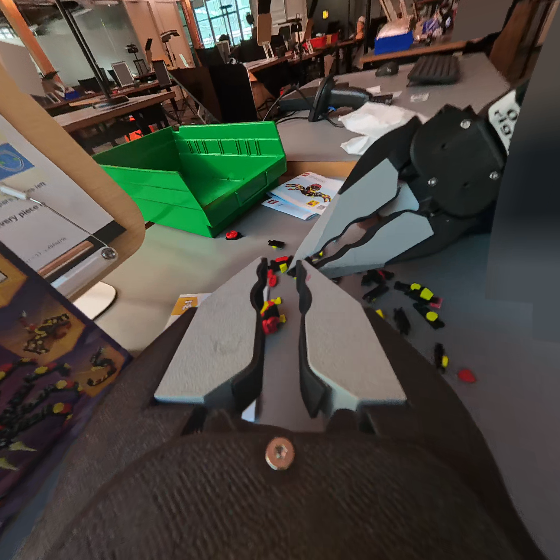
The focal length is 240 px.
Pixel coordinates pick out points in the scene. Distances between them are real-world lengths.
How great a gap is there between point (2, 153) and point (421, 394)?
34.2 cm

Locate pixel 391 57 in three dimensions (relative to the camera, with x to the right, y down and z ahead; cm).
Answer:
(91.8, -182.5, 201.7)

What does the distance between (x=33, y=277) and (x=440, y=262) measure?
33.3 cm

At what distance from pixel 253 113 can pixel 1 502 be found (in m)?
0.90

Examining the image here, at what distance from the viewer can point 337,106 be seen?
0.63 meters

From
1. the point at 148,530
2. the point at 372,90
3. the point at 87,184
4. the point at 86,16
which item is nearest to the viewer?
the point at 148,530

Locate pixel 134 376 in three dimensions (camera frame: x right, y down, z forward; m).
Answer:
(-0.041, 0.027, 0.069)

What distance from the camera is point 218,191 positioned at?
1.617ft

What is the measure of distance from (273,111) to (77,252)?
2.707ft

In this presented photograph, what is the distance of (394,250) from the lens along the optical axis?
0.566ft

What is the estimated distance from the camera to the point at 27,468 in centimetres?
15.7

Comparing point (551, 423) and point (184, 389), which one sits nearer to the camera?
point (184, 389)

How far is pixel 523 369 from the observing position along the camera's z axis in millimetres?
167

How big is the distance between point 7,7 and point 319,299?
24.506 ft

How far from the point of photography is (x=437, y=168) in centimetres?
16.4

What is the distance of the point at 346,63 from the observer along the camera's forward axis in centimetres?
491.5

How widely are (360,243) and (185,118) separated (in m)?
6.11

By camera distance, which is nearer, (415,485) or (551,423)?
(415,485)

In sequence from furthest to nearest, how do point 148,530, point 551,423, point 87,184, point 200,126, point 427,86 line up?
point 427,86
point 200,126
point 87,184
point 551,423
point 148,530

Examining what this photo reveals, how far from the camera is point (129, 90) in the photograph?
375.3 centimetres

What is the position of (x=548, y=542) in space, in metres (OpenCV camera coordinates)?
(0.127, 0.124, 0.112)

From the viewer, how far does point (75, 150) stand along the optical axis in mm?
255
